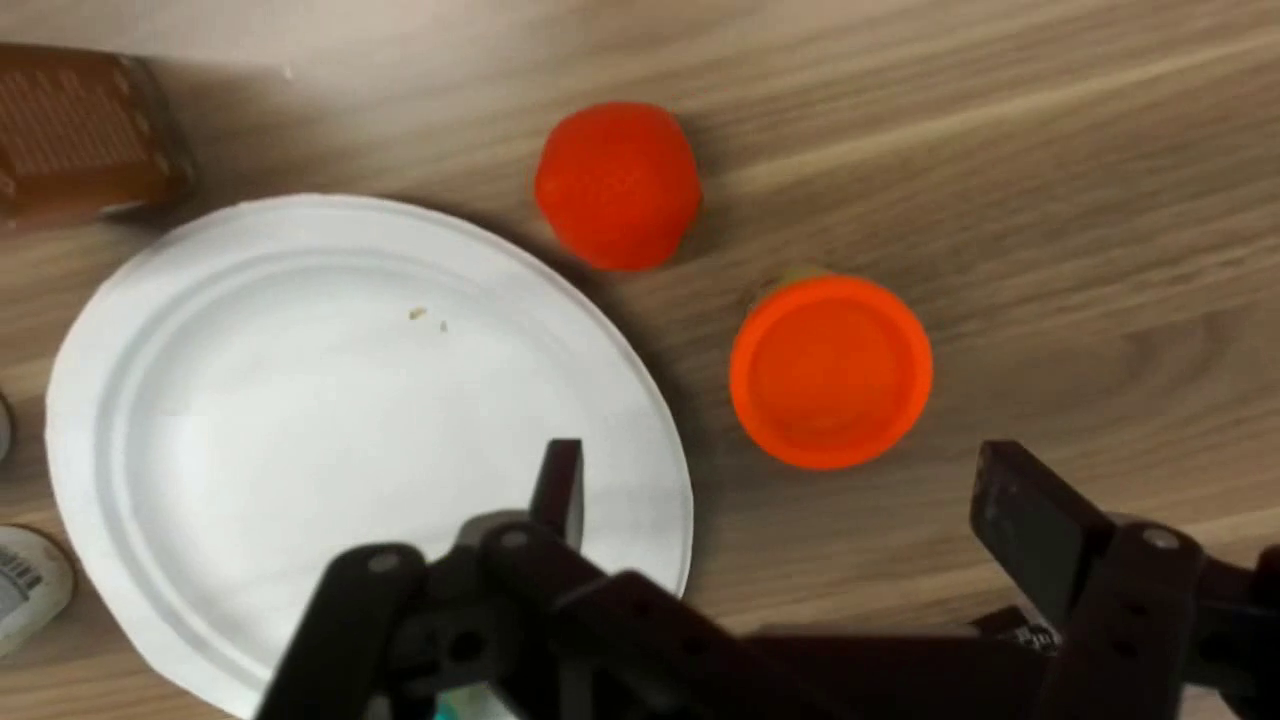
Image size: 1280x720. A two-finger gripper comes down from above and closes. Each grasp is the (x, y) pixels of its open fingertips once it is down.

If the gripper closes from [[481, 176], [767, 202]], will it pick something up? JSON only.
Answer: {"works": true}

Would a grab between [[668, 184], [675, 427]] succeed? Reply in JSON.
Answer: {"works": false, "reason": "finger_hits_object"}

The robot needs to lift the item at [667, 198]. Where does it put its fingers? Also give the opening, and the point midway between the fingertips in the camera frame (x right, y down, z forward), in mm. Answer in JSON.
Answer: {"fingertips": [[521, 117], [717, 242]], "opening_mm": 67, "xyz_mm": [-6, -53, 213]}

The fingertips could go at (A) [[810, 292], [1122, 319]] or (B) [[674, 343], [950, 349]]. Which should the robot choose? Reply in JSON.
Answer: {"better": "B", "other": "finger_hits_object"}

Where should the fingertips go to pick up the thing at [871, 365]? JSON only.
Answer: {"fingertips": [[701, 401], [930, 282]]}

